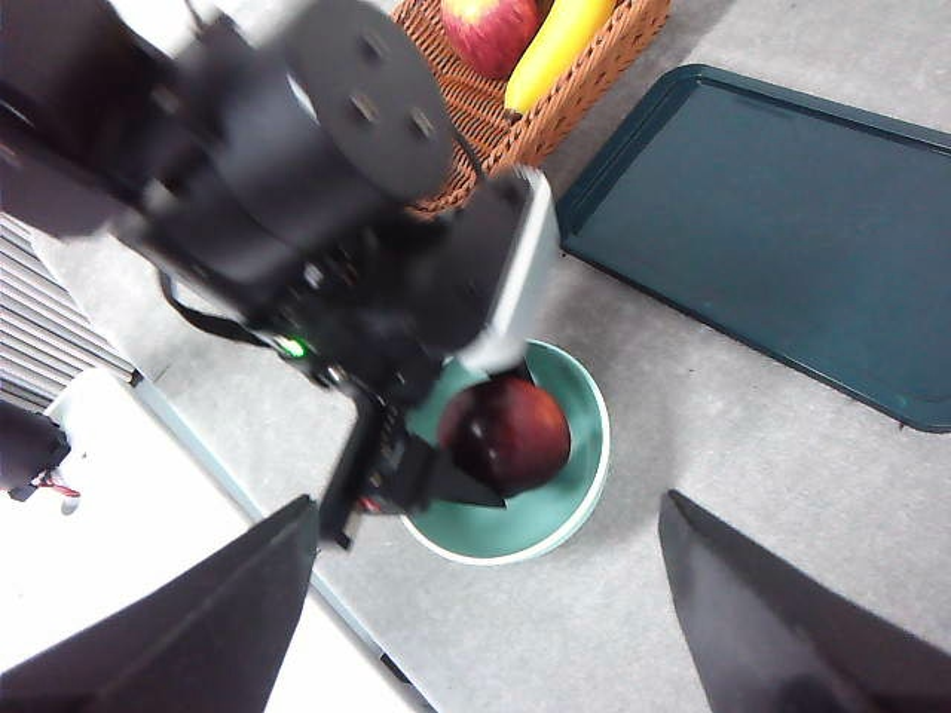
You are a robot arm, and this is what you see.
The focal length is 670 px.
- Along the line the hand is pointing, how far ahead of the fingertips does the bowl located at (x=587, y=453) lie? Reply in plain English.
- Looks like 7.6 in.
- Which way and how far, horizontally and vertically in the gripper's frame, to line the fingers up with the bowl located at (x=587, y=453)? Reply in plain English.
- Move the gripper 2.0 in to the right and 3.8 in down.
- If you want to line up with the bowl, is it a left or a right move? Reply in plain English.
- Right.
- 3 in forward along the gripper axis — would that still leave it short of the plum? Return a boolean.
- true
